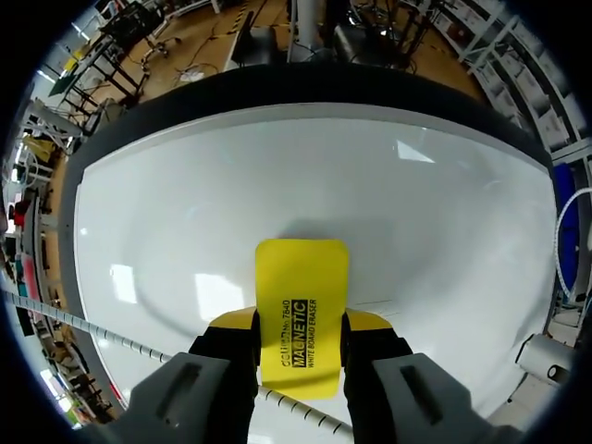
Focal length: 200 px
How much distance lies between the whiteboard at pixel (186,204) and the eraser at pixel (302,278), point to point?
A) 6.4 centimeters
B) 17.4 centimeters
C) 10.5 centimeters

C

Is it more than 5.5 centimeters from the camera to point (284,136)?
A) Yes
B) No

A

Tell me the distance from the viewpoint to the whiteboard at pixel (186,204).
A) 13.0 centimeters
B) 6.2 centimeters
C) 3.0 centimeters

A

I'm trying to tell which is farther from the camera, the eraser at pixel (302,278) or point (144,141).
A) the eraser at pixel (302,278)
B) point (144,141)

B

